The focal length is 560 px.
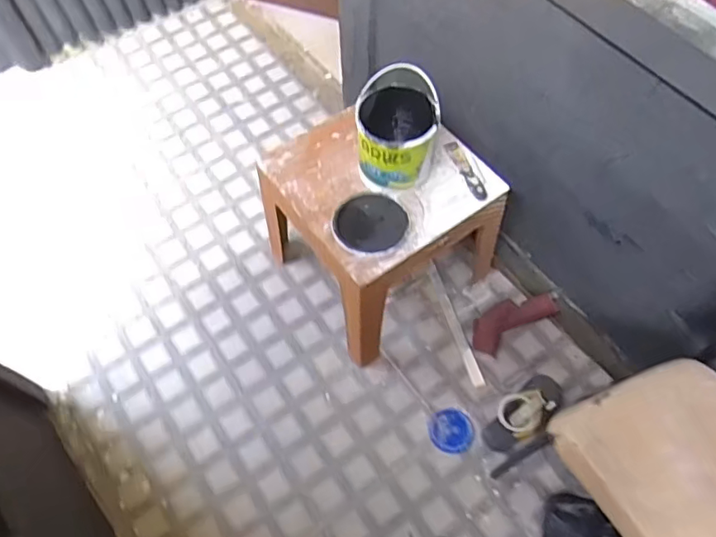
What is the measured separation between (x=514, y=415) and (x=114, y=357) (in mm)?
1132

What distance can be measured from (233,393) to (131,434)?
286 millimetres

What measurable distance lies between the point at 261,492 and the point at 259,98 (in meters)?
1.39

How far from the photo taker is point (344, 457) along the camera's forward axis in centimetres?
146.7

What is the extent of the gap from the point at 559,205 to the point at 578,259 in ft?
0.52

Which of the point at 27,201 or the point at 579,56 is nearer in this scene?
the point at 579,56

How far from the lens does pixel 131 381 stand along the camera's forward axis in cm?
158.6

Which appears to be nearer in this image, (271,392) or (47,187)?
(271,392)

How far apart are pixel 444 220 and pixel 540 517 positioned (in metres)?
0.78

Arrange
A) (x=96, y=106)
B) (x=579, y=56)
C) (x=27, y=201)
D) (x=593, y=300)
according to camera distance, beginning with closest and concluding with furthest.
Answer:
1. (x=579, y=56)
2. (x=593, y=300)
3. (x=27, y=201)
4. (x=96, y=106)

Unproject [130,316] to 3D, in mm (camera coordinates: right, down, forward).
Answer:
(-694, 145, 1697)

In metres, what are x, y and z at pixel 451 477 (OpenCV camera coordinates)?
(0.240, 0.538, 1.434)

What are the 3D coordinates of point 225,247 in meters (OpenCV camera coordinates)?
(-0.427, -0.068, 1.789)

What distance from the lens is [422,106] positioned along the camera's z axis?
49.57 inches

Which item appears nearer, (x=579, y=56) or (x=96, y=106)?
(x=579, y=56)

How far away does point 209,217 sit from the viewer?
1.84m

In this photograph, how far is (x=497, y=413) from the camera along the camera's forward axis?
1.46 meters

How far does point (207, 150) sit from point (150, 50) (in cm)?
61.1

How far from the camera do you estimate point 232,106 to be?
2.09 m

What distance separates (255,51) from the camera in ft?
7.36

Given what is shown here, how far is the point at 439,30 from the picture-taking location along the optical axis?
54.74 inches

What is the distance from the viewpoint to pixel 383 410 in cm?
152.7

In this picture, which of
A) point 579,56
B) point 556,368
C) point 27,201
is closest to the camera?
point 579,56
